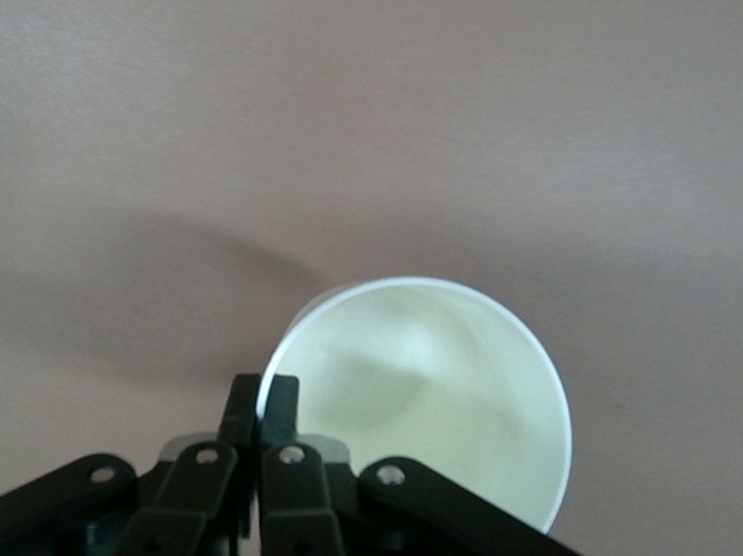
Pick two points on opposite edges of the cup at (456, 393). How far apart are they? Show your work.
True span ≈ 8.0 cm
Edge pixels: (282, 337), (570, 430)
Span in pixels = √((570 - 282)² + (430 - 337)²) = 303 px
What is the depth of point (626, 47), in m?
0.267
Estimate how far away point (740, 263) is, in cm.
28.1
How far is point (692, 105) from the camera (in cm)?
27.2
